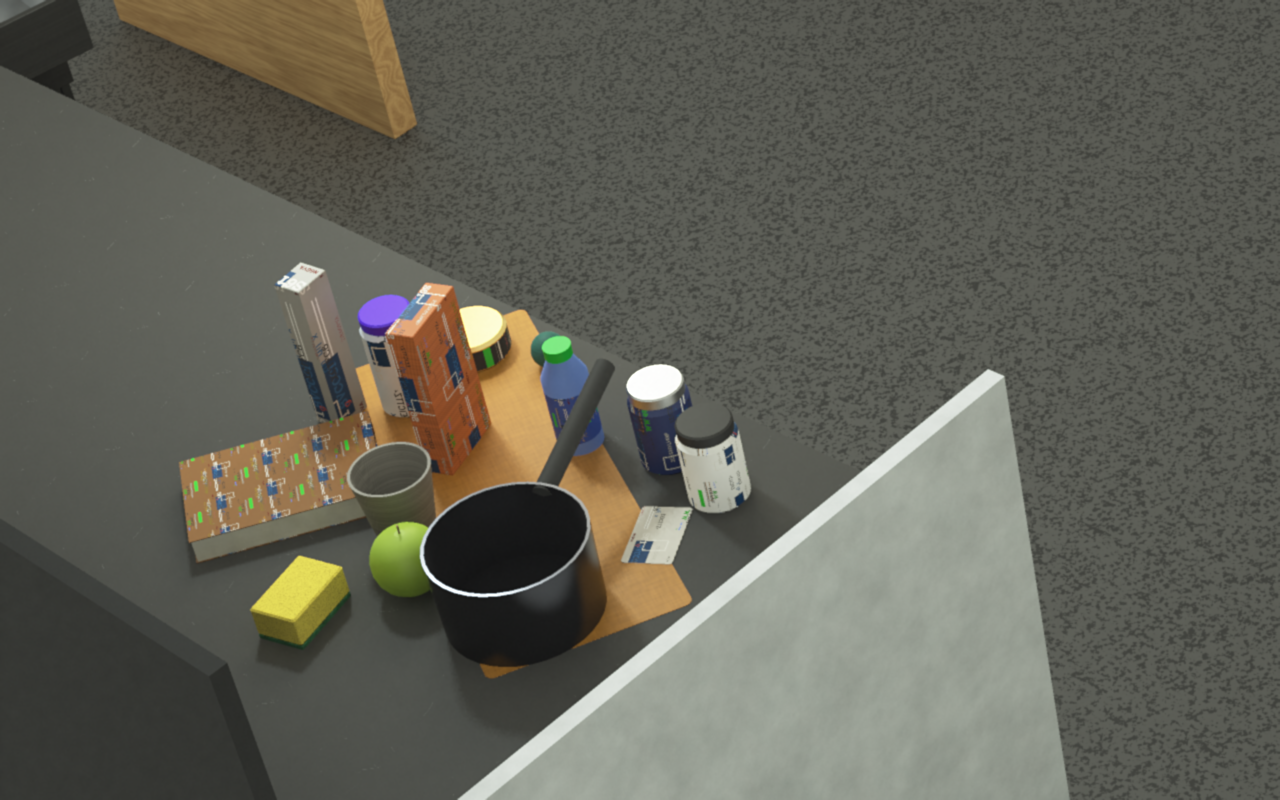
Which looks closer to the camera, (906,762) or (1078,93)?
(906,762)

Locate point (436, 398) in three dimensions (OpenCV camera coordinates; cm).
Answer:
(-21.1, -0.2, 332.2)

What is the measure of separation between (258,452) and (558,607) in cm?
49.3

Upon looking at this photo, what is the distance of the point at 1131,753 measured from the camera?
375.2cm

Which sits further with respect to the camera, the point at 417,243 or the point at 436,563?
the point at 417,243

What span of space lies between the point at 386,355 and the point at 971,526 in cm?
71.3

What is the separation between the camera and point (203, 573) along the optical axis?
3327mm

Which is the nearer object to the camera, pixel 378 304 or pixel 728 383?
pixel 378 304

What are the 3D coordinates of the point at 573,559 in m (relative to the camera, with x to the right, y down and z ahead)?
(-0.064, 0.153, 3.078)

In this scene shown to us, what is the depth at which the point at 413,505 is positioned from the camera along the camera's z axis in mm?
3247

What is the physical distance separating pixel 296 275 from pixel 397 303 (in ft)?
0.369

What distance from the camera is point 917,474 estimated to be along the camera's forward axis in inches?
116.32

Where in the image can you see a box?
(439, 377)

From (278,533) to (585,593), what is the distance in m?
0.401

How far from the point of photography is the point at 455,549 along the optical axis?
3199 mm

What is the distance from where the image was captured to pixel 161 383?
361.3 cm

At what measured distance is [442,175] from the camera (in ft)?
16.513

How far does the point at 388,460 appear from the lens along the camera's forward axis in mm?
3302

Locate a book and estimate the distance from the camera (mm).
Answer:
(274, 487), 3369 mm
